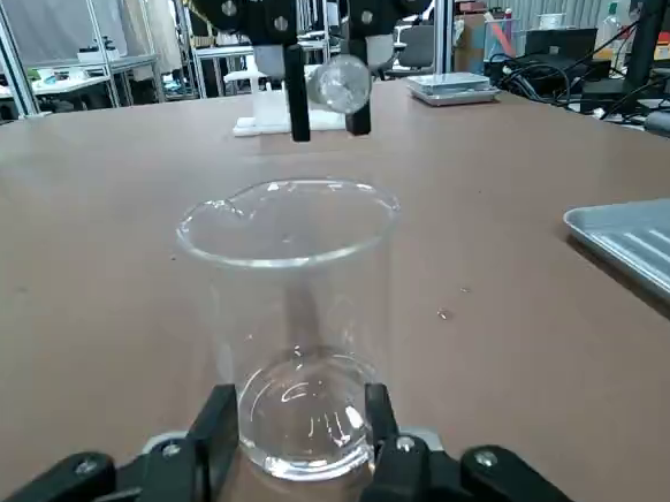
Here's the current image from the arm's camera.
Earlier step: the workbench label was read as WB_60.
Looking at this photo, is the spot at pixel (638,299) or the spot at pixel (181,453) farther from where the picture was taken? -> spot at pixel (638,299)
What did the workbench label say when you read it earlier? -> The workbench label said WB_60.
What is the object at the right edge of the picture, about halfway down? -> It is a shallow, silver-grey metal tray.
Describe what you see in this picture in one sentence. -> My black gripper fingers are around a clear glass beaker on a brown table, while another gripper across from me holds a clear, round-ended object, with metal trays and a cluttered lab in the background.
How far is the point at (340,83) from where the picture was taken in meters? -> 0.239
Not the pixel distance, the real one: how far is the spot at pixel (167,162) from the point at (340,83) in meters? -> 0.457
